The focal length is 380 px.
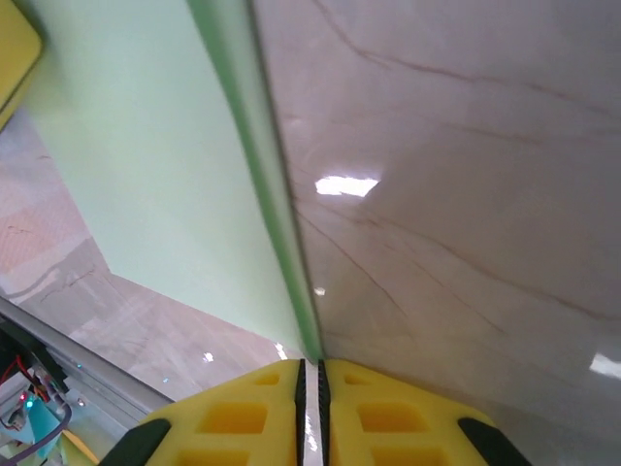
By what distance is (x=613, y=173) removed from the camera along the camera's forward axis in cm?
4.1

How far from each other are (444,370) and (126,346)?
170mm

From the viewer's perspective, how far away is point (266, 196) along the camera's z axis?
7.3 cm

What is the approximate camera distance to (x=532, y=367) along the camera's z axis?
0.060 m

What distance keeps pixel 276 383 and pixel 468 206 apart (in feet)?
0.163

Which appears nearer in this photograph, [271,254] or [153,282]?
[271,254]

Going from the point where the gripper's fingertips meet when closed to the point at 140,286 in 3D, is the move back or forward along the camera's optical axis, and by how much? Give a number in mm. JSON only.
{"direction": "forward", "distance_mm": 44}

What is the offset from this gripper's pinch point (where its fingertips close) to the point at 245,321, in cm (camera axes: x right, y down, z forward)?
(-1.8, -1.1, 1.2)

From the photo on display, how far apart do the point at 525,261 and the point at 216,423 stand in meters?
0.059

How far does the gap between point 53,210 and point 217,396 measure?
0.116 m

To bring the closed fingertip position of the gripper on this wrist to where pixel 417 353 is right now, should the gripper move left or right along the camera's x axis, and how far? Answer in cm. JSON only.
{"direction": "right", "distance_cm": 2.0}

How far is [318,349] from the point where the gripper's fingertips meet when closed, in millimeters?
8

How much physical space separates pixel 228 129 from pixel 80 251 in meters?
0.117

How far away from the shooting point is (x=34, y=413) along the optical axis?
432 millimetres

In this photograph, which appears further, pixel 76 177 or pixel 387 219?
pixel 76 177

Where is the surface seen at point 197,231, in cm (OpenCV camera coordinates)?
(-2.7, -0.1, 9.4)

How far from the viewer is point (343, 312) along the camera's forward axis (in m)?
0.080

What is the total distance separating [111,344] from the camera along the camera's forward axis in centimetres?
20.6

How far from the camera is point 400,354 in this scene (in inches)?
3.02

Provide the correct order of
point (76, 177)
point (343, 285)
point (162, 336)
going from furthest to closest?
point (162, 336)
point (76, 177)
point (343, 285)

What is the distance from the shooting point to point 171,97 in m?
0.074

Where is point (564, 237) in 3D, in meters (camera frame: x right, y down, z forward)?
(0.032, 0.000, 0.047)

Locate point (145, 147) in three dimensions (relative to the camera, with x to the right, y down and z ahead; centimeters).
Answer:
(-3.7, -2.0, 8.7)

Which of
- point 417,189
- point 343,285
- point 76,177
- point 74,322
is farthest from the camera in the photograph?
point 74,322

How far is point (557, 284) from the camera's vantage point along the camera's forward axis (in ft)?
0.167

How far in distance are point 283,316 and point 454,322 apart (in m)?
0.042

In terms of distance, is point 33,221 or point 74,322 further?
point 74,322
